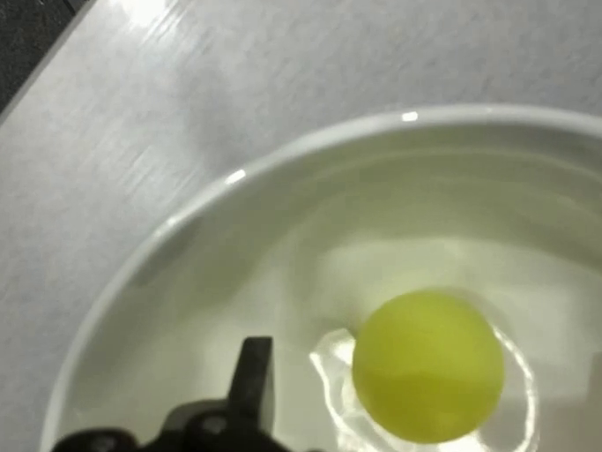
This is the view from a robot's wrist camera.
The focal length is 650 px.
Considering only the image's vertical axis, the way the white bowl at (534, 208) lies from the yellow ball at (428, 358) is up.
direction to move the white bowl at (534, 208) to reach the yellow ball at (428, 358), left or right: left
